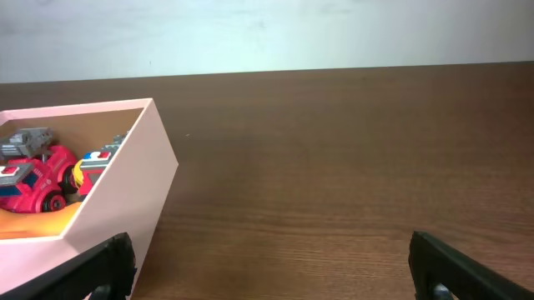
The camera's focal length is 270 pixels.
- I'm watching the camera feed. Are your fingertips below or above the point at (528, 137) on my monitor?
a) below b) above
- a) below
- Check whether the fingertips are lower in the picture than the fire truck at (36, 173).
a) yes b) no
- a) yes
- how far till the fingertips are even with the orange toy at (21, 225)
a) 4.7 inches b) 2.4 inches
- a) 4.7 inches
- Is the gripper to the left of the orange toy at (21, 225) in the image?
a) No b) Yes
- a) No
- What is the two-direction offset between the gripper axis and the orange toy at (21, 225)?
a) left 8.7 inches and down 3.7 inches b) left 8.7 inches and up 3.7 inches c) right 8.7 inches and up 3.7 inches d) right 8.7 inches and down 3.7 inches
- a) left 8.7 inches and down 3.7 inches
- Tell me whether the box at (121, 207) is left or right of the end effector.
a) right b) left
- b) left
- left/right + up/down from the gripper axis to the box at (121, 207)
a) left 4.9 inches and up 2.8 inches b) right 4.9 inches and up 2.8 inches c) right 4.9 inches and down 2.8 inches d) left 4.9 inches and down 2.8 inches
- d) left 4.9 inches and down 2.8 inches
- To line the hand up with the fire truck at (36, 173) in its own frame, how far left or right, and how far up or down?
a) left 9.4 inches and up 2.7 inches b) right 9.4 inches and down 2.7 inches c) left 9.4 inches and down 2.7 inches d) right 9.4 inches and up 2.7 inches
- c) left 9.4 inches and down 2.7 inches
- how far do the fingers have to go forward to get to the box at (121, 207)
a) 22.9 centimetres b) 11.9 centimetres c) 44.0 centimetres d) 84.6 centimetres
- b) 11.9 centimetres
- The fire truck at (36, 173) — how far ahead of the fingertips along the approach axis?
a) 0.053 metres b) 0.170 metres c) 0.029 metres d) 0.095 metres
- b) 0.170 metres
